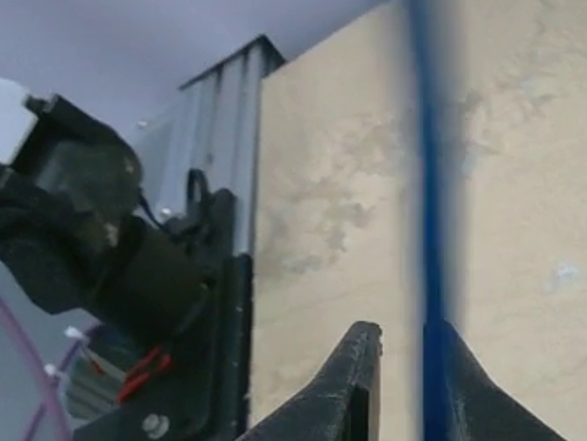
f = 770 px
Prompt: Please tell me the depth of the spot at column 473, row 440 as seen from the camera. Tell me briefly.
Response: It's 8.4 centimetres away.

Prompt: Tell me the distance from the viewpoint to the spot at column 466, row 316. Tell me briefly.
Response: Close to 35.4 centimetres.

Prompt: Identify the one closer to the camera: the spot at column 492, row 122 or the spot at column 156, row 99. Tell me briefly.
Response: The spot at column 492, row 122 is the nearer one.

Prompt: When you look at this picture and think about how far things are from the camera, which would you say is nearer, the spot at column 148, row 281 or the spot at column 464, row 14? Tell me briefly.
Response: The nearer one is the spot at column 148, row 281.

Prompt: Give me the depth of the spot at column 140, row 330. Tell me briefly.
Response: Looks like 46.2 centimetres.

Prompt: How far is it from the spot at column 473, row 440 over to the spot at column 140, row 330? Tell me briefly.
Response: I'd say 39.5 centimetres.

